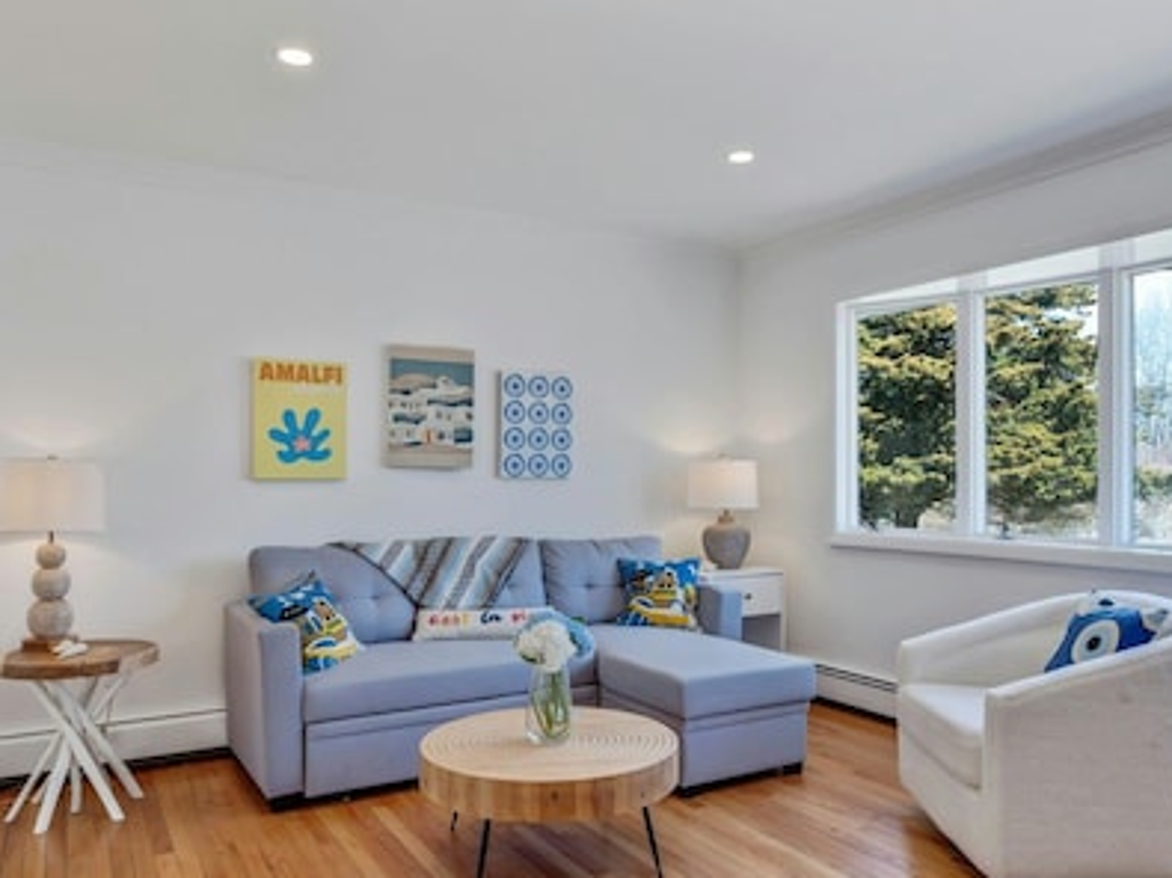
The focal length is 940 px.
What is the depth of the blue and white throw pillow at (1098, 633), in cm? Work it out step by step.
Endpoints: (1056, 646), (1169, 615)
Actual size: about 36.0 cm
Size in the image = sqrt((1169 - 1056)^2 + (646 - 615)^2) = 117 px
Depth = focal length * actual size / size in the image = 940 * 36.0 / 117 = 289.2 cm
